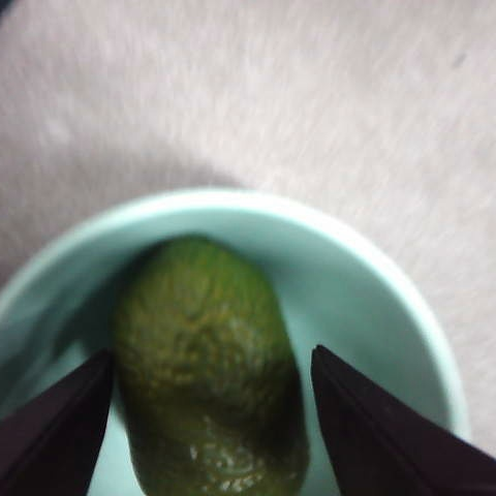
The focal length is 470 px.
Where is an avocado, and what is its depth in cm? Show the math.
Position in the image: (208, 374)
Edge pixels: (119, 382), (293, 358)
Size in pixels = sqrt((293 - 119)^2 + (382 - 358)^2) = 176 px
Real size: about 4.3 cm
Depth = focal length * real size / size in pixels = 470 * 4.3 / 176 = 11.5 cm
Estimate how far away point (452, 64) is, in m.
0.187
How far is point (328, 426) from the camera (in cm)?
10.8
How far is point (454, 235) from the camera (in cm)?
18.1
